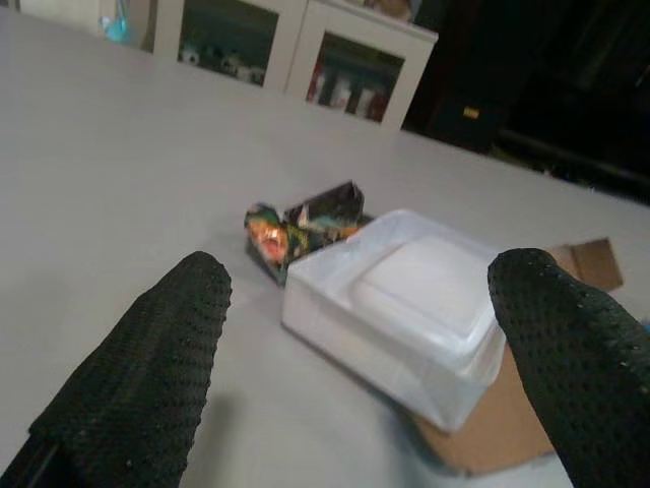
Pixel x=355, y=306 is how far from the camera (cm)? -> Approximately 19.3 centimeters.
What depth would a depth sensor at the camera report for pixel x=322, y=243 (cm)? -> Approximately 26.0 centimeters.
Does pixel x=314, y=238 or pixel x=339, y=19 sit farther from the camera? -> Pixel x=339, y=19.
Please tell me the depth of pixel x=591, y=449 as seen from the camera. I need it in cm. -> Approximately 6.5 centimeters.
